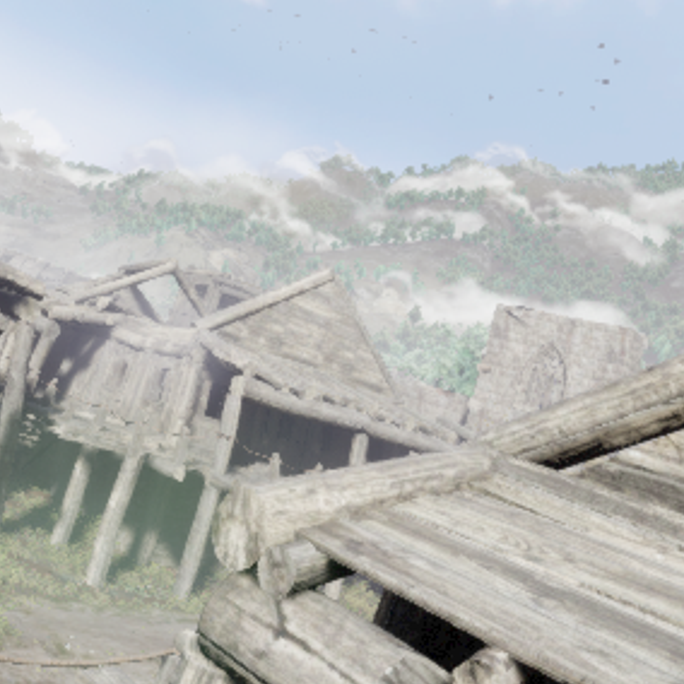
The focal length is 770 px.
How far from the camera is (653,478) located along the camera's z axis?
577cm

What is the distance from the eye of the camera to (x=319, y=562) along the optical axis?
4273mm

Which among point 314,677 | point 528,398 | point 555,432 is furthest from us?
point 528,398

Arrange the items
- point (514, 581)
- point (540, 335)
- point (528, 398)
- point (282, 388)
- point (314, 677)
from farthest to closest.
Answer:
point (528, 398), point (540, 335), point (282, 388), point (514, 581), point (314, 677)

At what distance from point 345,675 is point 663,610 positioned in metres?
1.53

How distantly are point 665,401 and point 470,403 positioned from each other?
32.7m

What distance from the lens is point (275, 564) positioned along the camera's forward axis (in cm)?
421

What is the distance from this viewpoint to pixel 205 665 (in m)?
4.32

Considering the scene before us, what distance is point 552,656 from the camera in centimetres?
355

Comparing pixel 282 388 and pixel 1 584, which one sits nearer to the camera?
pixel 1 584

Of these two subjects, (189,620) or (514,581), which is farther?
(189,620)

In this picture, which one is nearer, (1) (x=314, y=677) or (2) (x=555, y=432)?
(1) (x=314, y=677)

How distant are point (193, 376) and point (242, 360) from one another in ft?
6.04

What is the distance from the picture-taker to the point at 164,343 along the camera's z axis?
21345mm

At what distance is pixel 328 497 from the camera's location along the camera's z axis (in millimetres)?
4676

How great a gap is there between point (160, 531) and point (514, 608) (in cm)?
1705

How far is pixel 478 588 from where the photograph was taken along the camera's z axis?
408 centimetres

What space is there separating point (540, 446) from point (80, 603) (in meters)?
11.7

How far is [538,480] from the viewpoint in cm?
579

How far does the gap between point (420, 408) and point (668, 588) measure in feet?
120

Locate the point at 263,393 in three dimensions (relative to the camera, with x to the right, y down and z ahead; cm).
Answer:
(-207, 120, 1937)

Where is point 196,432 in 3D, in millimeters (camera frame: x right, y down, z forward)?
(-3999, 2332, 20659)

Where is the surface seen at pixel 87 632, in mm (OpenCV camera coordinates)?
(-4431, 4893, 13431)
